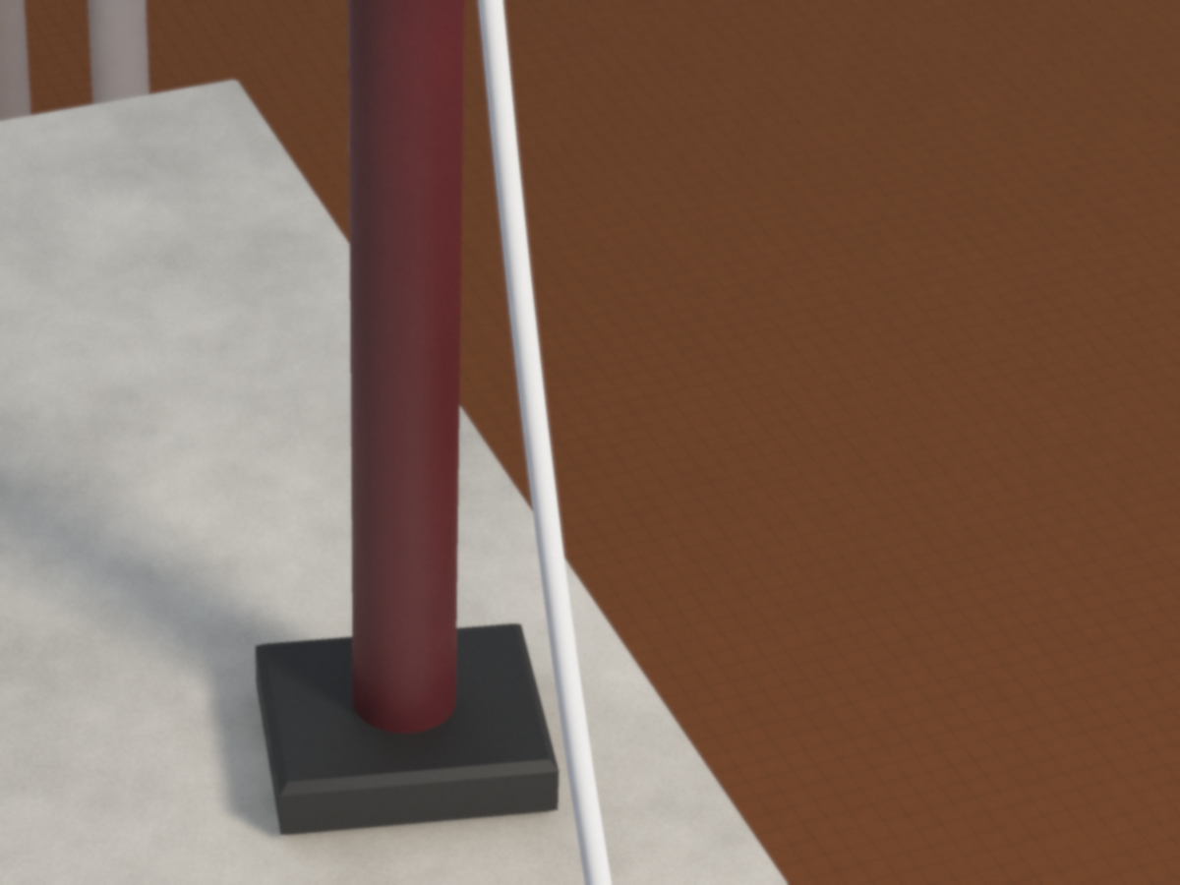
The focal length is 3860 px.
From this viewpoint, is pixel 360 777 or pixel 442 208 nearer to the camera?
pixel 442 208

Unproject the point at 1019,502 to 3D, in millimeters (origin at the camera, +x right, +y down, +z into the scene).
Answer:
(249, 35, 2236)

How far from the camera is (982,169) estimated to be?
8.348 feet

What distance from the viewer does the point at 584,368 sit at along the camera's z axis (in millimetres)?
2337

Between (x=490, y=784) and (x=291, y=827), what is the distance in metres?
0.044

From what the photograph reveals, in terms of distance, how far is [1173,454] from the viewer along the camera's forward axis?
2.281m

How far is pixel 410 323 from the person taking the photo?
2.578ft

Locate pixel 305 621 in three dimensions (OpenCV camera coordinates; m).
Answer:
(-0.067, 0.042, 0.904)

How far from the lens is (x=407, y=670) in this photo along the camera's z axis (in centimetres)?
83.7

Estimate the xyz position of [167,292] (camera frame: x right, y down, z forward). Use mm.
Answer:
(-112, -40, 1019)

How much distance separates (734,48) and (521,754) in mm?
1861

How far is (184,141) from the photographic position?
1.083m

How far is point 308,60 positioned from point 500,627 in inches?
70.55

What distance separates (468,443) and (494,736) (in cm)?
13.5

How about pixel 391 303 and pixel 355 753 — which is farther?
pixel 355 753

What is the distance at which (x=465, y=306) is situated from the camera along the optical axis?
239.0 cm

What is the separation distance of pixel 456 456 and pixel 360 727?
72 mm

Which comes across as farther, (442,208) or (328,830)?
(328,830)

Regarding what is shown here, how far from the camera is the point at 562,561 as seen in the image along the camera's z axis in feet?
2.023

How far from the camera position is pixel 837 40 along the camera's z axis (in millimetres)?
2682
